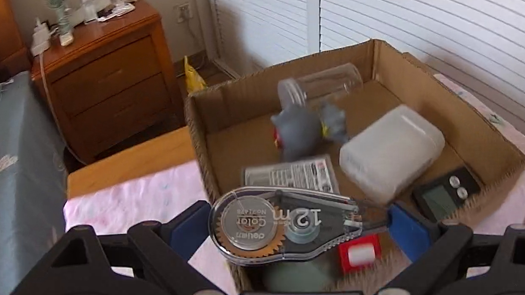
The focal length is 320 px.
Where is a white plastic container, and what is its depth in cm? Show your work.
Pixel: (397, 147)
Edges: (369, 125), (415, 178)
Apparent size = √((415 − 369)² + (178 − 125)²) = 70 px
Real size ≈ 6.4 cm
Depth = focal length × real size ÷ apparent size = 320 × 6.4 ÷ 70 = 29.3 cm
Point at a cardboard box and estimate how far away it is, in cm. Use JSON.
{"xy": [228, 116], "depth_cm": 35.7}
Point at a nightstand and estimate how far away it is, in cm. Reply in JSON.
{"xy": [110, 84], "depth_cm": 89.8}
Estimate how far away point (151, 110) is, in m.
1.063
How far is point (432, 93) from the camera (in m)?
0.323
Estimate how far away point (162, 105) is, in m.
1.084
